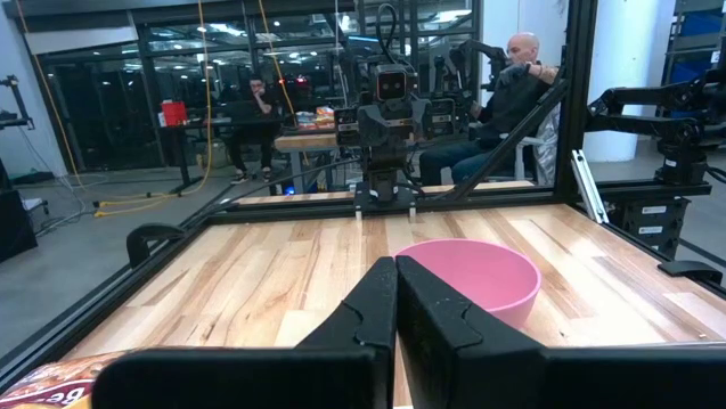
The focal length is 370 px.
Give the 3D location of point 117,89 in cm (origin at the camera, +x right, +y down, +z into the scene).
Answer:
(-299.8, -140.9, 450.7)

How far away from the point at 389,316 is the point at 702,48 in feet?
16.751

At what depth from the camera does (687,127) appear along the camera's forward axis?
70.3 centimetres

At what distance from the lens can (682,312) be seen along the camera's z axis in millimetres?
389

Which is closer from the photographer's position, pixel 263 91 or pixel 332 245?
pixel 332 245

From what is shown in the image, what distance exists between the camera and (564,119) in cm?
69.7

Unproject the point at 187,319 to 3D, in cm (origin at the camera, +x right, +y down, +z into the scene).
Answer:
(-21.4, 14.1, 44.7)

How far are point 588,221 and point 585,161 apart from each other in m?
0.130

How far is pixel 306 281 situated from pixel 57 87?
5577 millimetres

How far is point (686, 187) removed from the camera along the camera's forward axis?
73.1 centimetres

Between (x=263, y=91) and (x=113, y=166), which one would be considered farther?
(x=113, y=166)

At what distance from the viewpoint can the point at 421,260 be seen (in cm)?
42.6

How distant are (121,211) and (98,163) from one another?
1.322 metres

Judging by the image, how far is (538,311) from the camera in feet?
1.346

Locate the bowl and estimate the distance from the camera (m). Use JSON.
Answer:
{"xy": [471, 273], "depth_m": 0.417}

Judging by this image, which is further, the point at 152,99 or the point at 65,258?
the point at 152,99

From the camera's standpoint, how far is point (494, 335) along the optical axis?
0.061m

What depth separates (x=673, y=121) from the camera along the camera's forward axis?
2.323ft
